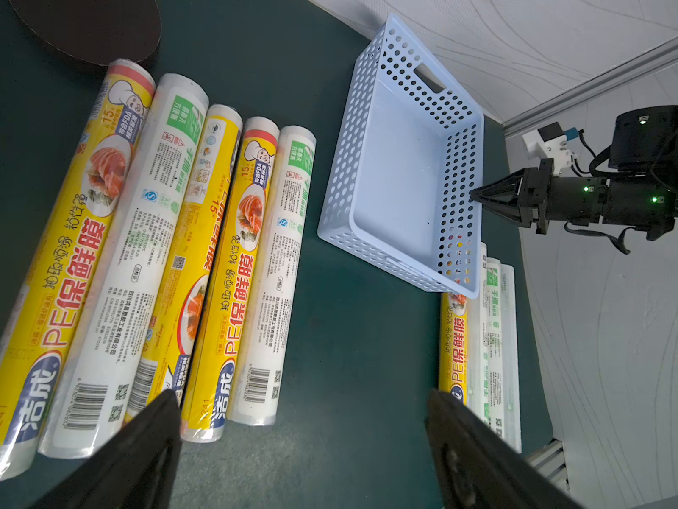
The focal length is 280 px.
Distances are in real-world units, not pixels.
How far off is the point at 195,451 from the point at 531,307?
782 millimetres

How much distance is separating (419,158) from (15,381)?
1.859 ft

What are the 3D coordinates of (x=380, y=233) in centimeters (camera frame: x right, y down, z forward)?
(6.1, -3.0, 44.4)

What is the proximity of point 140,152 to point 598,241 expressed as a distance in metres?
0.853

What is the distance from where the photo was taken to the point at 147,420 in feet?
0.241

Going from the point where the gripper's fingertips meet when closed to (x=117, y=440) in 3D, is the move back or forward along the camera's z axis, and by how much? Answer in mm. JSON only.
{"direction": "back", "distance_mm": 30}

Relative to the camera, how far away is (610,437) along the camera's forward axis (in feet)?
2.137

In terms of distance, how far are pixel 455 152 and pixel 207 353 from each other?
0.533m

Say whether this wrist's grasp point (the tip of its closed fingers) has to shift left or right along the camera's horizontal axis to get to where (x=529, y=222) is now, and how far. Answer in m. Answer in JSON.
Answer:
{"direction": "right", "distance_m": 0.264}

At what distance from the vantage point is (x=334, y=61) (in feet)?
1.440

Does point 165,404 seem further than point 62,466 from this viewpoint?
No

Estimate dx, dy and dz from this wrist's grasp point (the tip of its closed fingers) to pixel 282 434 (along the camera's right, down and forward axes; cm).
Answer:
(-5.3, 13.7, 21.6)

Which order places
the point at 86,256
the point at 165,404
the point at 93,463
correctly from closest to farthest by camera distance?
the point at 93,463 < the point at 165,404 < the point at 86,256

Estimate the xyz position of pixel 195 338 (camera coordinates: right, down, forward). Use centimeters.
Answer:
(-13.3, 7.2, 25.2)

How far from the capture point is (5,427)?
0.512 ft

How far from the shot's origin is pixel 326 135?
408 mm

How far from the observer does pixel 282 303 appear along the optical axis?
11.14 inches

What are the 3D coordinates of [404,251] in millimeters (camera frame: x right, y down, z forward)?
(102, -5, 472)

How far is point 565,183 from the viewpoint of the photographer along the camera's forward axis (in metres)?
0.400

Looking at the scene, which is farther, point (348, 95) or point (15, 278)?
point (348, 95)

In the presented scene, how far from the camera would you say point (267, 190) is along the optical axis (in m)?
0.306

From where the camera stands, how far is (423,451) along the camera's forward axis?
0.440 metres

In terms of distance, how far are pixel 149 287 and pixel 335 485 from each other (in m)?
0.302

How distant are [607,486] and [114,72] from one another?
3.391ft

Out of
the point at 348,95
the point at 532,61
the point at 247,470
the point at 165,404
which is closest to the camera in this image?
the point at 165,404

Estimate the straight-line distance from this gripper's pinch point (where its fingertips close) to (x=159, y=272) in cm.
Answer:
18.9

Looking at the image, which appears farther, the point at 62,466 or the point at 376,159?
the point at 376,159
